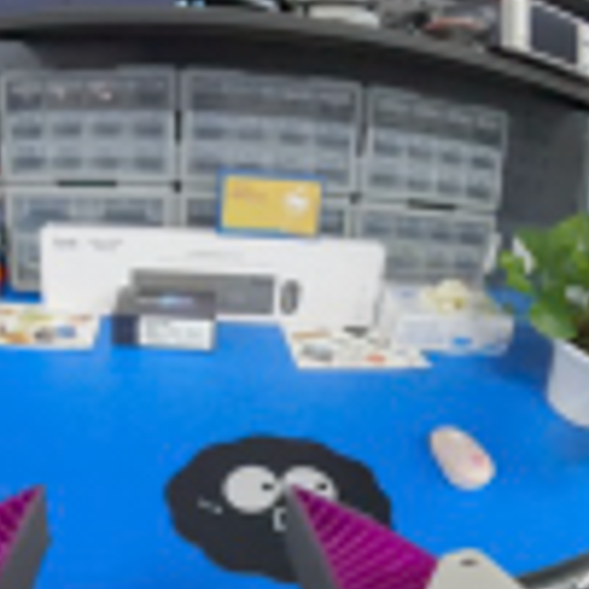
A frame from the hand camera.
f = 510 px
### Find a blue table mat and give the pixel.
<61, 416>

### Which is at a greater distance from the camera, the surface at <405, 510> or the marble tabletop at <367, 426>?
I can't find the marble tabletop in this picture.

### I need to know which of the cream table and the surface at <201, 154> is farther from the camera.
I can't spot any cream table.

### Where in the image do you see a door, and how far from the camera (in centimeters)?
I can't answer that: there isn't a door in the photo.

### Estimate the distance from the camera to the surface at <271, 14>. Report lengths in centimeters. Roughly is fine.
57cm.

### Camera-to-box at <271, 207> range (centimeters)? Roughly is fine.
Depth: 75cm.

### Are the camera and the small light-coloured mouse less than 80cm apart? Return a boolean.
true

